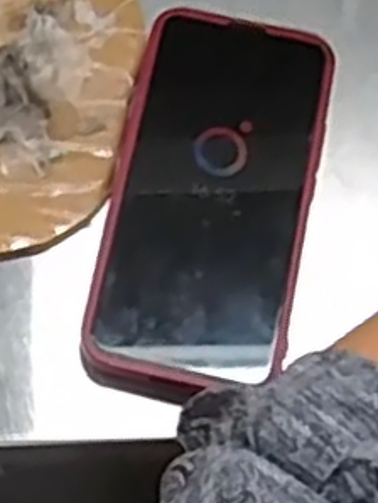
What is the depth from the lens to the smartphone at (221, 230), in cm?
42.0
